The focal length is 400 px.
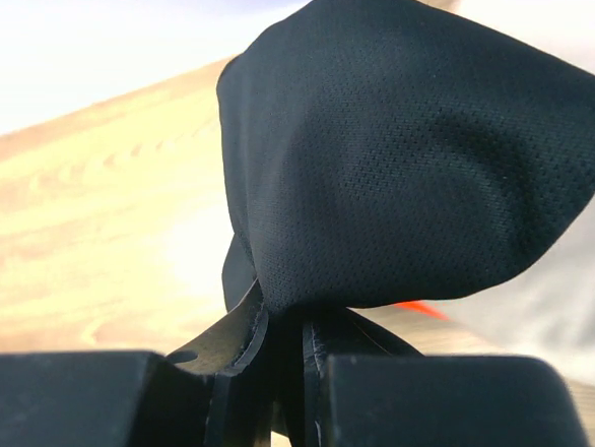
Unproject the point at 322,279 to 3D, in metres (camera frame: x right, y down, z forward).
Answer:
(0.006, 0.014, 0.098)

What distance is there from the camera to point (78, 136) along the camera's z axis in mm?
415

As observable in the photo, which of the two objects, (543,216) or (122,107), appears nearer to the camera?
(543,216)

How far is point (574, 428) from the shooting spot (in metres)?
0.031

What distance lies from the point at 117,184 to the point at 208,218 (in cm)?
10.9

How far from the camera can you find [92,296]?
422 mm

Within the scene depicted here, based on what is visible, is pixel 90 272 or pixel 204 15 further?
pixel 90 272

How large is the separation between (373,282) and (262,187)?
41mm

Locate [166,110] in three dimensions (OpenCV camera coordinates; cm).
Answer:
(-12.3, -10.6, 37.8)

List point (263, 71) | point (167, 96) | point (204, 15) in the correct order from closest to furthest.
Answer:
1. point (263, 71)
2. point (204, 15)
3. point (167, 96)

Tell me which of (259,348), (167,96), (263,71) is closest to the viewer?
(259,348)

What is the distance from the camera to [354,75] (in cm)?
10.4

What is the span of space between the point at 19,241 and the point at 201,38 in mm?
311

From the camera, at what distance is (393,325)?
1.038ft

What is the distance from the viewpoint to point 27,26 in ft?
0.947

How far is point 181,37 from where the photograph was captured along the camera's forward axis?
0.336m

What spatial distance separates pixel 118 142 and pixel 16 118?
14.0 centimetres

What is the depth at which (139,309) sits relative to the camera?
40.2cm

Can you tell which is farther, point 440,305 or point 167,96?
point 167,96

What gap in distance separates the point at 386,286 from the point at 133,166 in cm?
35.5

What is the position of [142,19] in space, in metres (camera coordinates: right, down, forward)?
(-0.115, -0.152, 0.300)

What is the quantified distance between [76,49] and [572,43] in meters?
0.351

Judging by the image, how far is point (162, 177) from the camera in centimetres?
38.3
